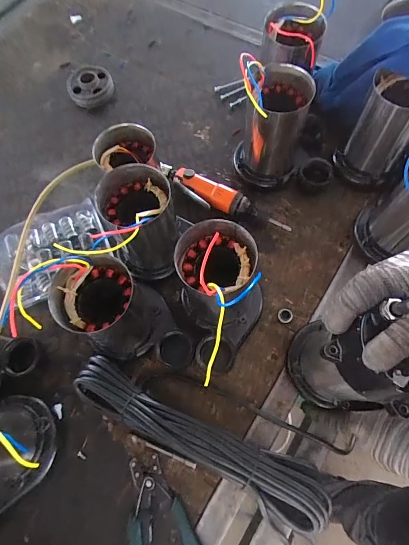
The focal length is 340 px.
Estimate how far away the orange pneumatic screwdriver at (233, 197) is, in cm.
58.3
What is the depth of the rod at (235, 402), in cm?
46.3
